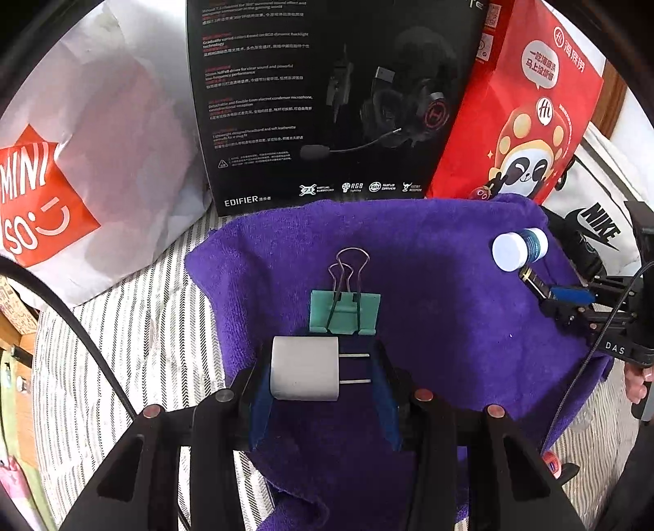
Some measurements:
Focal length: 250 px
the surface at (499,291)/the surface at (152,374) closer to camera	surface at (152,374)
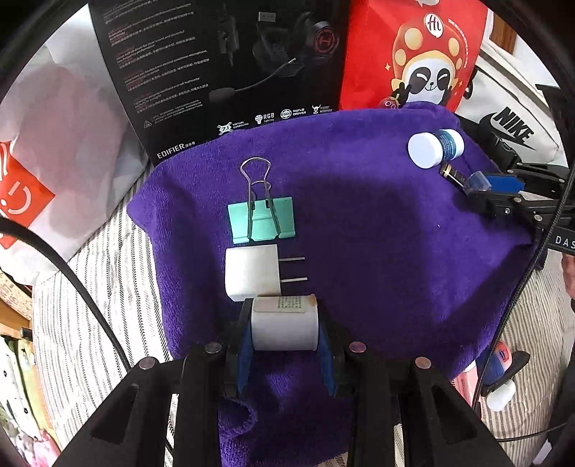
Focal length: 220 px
the surface at (386,248)/the surface at (123,198) closer to camera	surface at (386,248)
